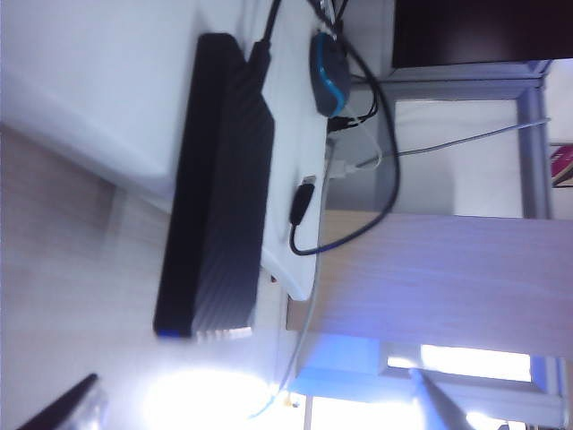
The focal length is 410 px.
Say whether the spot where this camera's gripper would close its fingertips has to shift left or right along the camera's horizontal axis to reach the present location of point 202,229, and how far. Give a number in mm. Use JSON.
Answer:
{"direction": "left", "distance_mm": 24}

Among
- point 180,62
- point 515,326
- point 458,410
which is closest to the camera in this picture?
point 458,410

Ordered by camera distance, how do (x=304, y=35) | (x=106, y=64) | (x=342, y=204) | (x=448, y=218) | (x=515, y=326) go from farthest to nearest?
1. (x=342, y=204)
2. (x=448, y=218)
3. (x=515, y=326)
4. (x=304, y=35)
5. (x=106, y=64)

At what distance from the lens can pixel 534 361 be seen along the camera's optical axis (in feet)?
2.194

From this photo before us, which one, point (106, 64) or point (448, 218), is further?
point (448, 218)

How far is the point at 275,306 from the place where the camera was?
573 millimetres

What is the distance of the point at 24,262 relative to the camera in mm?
157

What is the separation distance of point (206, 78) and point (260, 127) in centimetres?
5.7

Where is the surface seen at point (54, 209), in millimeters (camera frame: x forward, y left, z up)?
(170, 100, 3)

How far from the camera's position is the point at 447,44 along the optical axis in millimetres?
564

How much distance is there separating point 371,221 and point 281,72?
1.266ft

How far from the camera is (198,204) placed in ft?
0.480

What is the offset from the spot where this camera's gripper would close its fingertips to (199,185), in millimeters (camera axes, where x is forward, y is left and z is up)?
(53, 25, 49)

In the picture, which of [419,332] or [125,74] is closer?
[125,74]

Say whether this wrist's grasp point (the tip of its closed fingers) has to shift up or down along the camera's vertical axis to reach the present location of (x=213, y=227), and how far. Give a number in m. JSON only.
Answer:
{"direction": "up", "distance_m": 0.033}

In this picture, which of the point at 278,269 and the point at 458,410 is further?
the point at 278,269

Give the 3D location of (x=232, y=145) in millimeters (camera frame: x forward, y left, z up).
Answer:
(170, 26, 30)

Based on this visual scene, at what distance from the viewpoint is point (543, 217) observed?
70.7 centimetres

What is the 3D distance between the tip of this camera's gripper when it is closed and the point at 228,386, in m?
0.334

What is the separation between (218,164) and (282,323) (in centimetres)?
50.2

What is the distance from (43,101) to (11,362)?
11.2cm

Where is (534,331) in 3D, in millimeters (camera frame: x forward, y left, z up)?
(577, -339, -163)

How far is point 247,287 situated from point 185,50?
0.107 m

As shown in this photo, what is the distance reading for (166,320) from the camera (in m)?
0.136

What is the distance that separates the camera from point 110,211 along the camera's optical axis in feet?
0.679

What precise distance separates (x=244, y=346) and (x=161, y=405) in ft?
0.581

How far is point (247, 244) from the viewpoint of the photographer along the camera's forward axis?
0.194m
